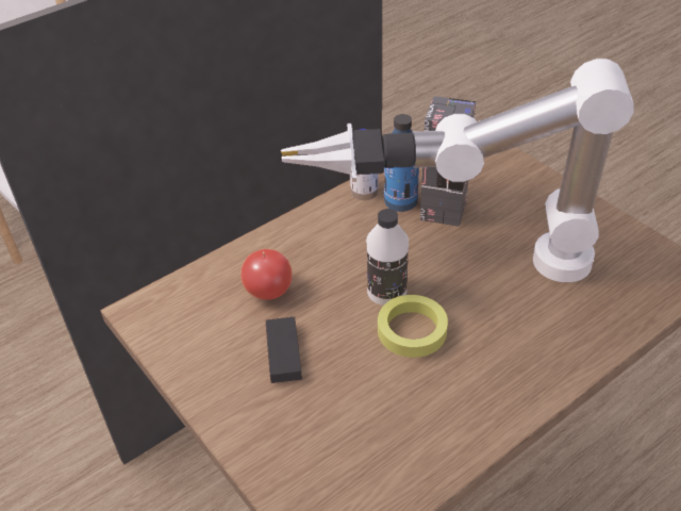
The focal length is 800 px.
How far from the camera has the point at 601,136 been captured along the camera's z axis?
1.114 metres

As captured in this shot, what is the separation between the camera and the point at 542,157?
283.6cm

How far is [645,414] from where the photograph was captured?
6.719ft

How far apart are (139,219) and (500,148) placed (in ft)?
2.519

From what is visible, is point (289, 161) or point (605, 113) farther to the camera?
point (289, 161)

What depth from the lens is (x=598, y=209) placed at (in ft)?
4.644

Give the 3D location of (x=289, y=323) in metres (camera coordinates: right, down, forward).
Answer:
(-0.077, 0.103, 1.220)

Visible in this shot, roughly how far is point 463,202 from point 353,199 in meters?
0.201

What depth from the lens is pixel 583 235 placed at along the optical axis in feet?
4.020

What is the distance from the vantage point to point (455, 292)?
4.209 ft

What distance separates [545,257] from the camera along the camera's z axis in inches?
50.53

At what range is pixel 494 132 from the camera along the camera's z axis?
116.4 centimetres

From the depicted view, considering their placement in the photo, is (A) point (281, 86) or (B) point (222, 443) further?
(A) point (281, 86)

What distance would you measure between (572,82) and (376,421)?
0.543 meters

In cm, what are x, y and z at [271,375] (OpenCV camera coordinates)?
(-9.8, 17.2, 115.0)

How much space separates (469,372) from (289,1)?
0.810 metres
